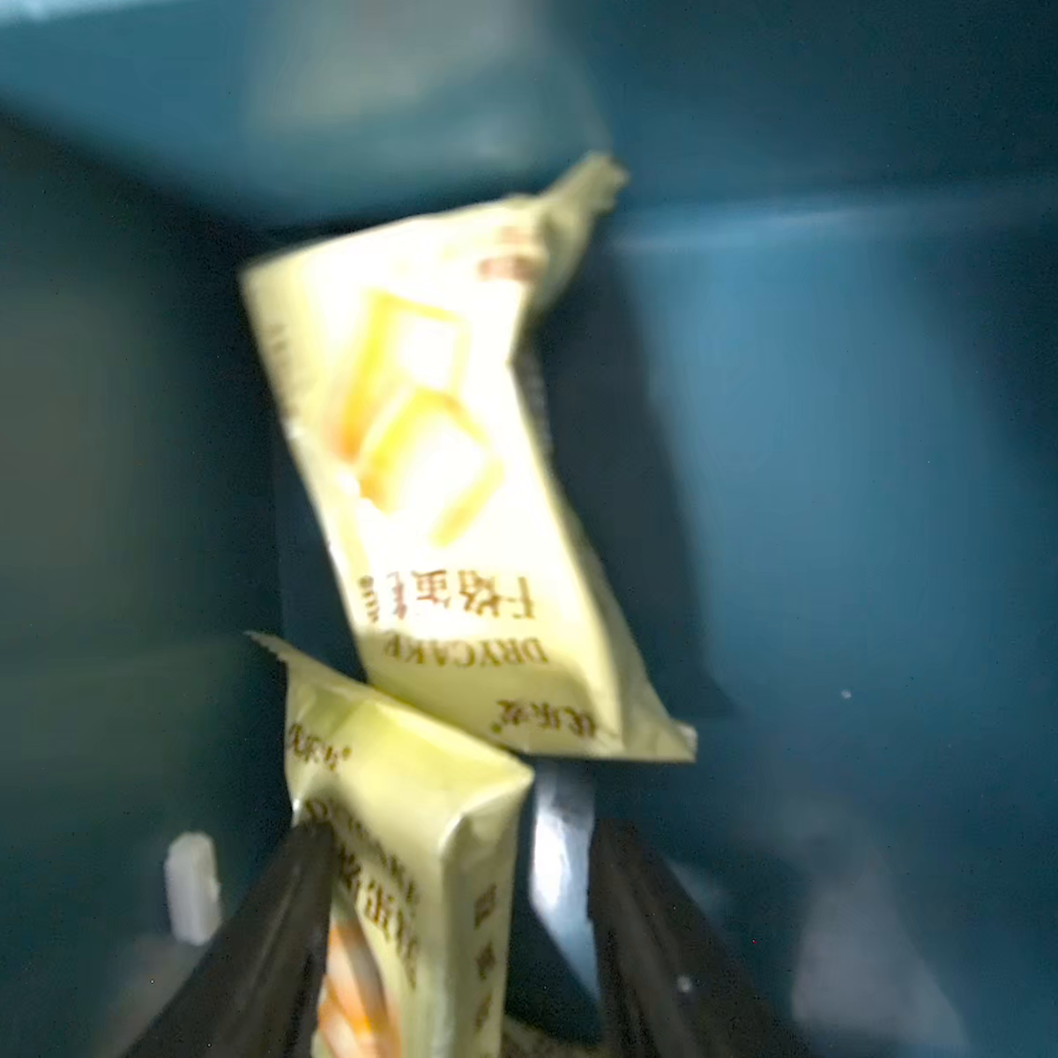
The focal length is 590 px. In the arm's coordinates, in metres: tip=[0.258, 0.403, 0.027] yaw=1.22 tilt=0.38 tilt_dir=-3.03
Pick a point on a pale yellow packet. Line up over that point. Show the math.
Pale yellow packet: pixel (388, 314)
Where the gripper would land: (452, 863)
Gap right in the image ~ -0.007 m
Gap up in the image ~ 0.078 m
Image right, in the arm's axes = (cos(yaw), sin(yaw)) = (cos(1.22), sin(1.22)) = (0.344, 0.939)
Image up, in the arm's axes = (-sin(yaw), cos(yaw)) = (-0.939, 0.344)
Move = gap right * image right + gap up * image up = -0.007 * (0.344, 0.939) + 0.078 * (-0.939, 0.344) = (-0.076, 0.020) m
Goal = tip + move = (0.258, 0.403) + (-0.076, 0.020) = (0.182, 0.423) m
Distance to move = sqrt((-0.076)**2 + 0.020**2) = 0.079 m
Lined up before the move (within 0.02 m)? 0.079 >= 0.02, so no
